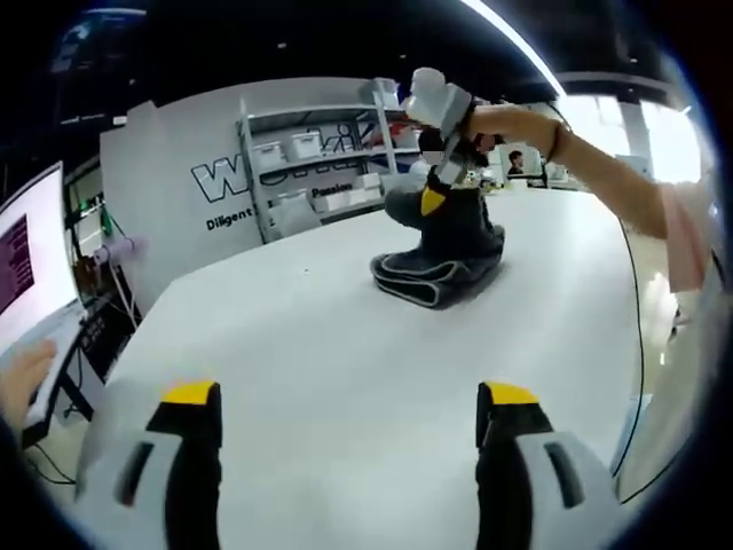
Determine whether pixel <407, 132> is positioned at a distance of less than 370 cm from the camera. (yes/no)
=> Yes.
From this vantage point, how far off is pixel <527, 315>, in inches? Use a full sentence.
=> Seen from the camera, pixel <527, 315> lies at a depth of 9.3 in.
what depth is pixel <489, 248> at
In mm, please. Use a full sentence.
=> In camera coordinates, pixel <489, 248> has a depth of 345 mm.
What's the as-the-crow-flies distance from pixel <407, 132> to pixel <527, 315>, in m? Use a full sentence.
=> From pixel <407, 132> to pixel <527, 315> it is 3.340 m.
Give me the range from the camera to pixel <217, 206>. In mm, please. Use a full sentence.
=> Along the camera's viewing axis, pixel <217, 206> is 2113 mm out.
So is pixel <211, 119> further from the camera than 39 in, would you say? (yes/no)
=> Yes.
